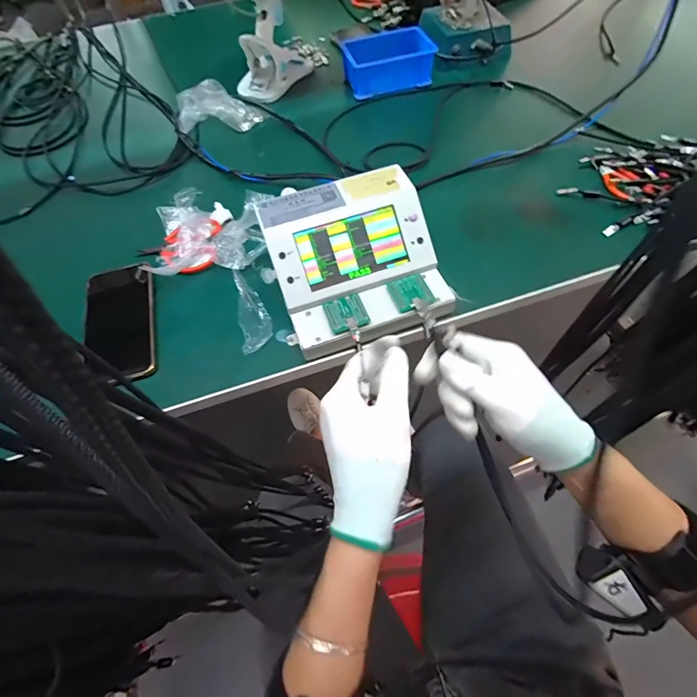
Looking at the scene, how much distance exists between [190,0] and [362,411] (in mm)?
1683

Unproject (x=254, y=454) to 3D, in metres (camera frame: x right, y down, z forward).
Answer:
(-0.163, 0.182, 0.658)

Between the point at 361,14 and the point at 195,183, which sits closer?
the point at 195,183

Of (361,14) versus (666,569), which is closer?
(666,569)

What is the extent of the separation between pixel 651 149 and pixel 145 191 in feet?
2.35

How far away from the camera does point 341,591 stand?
247 millimetres

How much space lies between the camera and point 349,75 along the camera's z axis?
2.118 ft

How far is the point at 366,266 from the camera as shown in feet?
1.33

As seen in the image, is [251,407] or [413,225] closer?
[413,225]

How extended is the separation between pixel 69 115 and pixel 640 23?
0.98m

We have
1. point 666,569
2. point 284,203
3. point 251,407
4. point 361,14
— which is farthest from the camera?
point 361,14

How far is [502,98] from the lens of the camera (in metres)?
0.66

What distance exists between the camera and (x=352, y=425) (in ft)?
0.89

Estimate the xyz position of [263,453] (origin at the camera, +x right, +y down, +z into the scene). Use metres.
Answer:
(-0.148, 0.184, 0.666)

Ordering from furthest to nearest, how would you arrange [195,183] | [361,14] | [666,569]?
[361,14] → [195,183] → [666,569]

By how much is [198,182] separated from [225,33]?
55.9 centimetres

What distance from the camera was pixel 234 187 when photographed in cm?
55.3

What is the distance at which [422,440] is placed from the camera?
53.9 centimetres

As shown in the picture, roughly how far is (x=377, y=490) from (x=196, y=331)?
0.28 m

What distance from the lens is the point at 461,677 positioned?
0.39 m

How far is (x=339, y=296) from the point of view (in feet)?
1.32

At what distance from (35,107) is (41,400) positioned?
1.762 ft

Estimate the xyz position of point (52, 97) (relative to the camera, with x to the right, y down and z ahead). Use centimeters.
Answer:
(-53.0, -44.9, 68.2)
